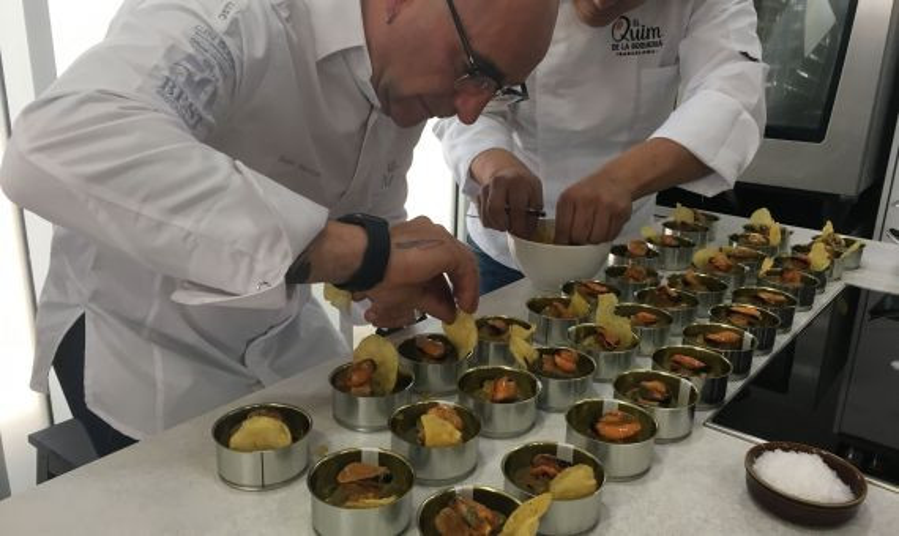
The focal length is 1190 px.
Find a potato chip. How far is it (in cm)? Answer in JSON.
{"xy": [259, 434], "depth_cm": 105.9}
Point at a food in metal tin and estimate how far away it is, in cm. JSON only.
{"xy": [363, 486], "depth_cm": 103.2}
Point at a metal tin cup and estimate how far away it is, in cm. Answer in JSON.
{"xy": [262, 461], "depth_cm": 103.7}
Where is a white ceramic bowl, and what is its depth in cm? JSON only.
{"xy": [557, 260], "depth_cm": 147.0}
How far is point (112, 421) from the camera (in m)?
1.29
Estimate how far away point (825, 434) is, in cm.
118.9
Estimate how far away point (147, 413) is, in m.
1.29
